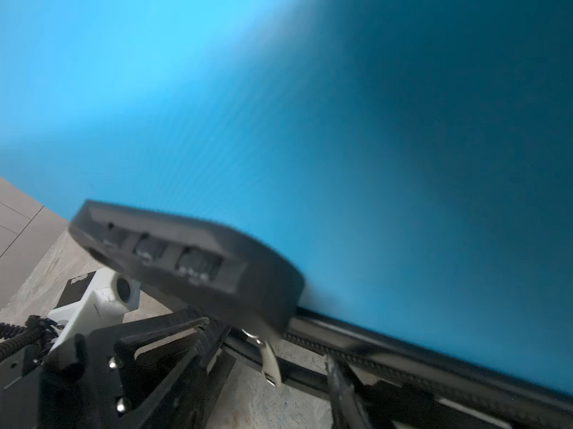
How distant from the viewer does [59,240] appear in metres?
0.478

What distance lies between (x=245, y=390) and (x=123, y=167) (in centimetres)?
19.0

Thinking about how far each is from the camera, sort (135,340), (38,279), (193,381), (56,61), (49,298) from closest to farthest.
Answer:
(56,61)
(193,381)
(135,340)
(49,298)
(38,279)

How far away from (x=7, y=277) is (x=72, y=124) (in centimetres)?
69.5

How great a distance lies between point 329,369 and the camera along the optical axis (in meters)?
0.086

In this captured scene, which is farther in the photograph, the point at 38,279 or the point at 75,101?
the point at 38,279

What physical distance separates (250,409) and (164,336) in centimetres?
9.2

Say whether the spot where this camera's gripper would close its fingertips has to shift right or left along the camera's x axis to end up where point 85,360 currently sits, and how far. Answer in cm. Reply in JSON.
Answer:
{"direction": "left", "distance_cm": 9.6}

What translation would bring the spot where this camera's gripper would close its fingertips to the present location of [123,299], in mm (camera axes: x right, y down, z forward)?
(-117, 6, 83)

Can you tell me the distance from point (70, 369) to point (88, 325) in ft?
0.177

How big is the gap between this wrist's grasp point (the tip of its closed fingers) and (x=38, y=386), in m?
0.101

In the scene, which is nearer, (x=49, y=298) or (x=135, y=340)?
(x=135, y=340)

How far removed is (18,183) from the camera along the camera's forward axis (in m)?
0.080

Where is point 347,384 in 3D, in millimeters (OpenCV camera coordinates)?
(19, 50, 74)

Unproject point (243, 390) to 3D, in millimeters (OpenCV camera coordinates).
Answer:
(-34, 131, 180)

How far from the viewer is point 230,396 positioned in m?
0.181

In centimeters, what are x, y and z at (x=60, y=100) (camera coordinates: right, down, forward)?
(-4.7, -2.2, 4.7)

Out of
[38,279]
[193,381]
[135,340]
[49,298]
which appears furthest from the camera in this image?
[38,279]

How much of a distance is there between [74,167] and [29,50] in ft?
0.088

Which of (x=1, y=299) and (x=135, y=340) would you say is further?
(x=1, y=299)

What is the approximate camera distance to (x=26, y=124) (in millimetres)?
56

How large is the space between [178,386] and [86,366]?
0.088 m

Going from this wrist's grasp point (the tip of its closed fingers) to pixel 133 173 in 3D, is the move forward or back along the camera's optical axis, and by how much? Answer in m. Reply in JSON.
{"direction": "back", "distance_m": 0.038}

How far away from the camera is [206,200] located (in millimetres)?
52

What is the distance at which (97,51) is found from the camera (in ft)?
0.128

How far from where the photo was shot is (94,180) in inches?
2.33

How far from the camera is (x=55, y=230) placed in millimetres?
525
